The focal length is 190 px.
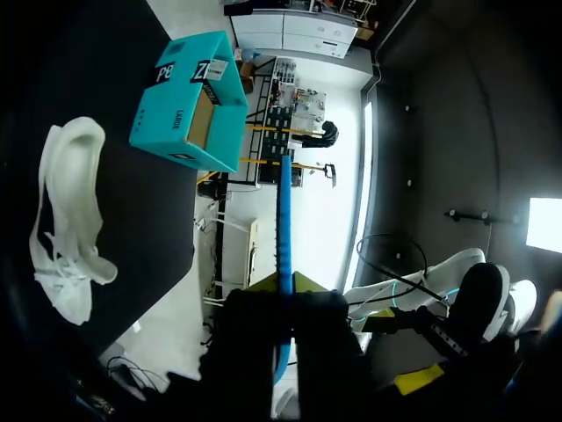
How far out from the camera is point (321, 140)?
8.133ft

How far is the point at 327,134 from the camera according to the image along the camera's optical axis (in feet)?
7.836

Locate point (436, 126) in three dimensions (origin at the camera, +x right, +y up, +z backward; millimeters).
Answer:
(2372, 1250, -2019)

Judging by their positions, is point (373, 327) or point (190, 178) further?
point (190, 178)

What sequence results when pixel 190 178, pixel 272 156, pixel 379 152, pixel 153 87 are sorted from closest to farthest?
pixel 153 87 < pixel 190 178 < pixel 272 156 < pixel 379 152

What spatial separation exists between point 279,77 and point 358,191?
2.562 m

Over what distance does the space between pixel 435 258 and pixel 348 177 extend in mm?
2090

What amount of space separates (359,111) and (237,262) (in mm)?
3888

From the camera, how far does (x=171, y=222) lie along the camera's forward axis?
1.584 ft

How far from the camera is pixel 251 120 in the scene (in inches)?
117.83

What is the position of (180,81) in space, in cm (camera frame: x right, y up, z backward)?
(-20.6, 23.7, -25.1)

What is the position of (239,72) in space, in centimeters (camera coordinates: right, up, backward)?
(-79.9, 218.3, -240.9)

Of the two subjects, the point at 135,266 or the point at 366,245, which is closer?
the point at 135,266

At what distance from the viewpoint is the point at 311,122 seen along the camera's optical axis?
308.9cm

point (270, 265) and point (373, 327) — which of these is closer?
point (373, 327)

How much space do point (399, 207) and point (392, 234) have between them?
51.9 centimetres

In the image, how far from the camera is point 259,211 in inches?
125.30

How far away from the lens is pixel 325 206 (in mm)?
3224

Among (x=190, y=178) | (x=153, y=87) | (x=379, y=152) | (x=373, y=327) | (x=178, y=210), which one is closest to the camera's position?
(x=373, y=327)

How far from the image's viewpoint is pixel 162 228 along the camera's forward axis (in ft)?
1.431

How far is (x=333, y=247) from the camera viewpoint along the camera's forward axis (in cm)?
329.0

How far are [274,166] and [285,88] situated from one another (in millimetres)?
1603

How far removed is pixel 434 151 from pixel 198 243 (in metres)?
3.886
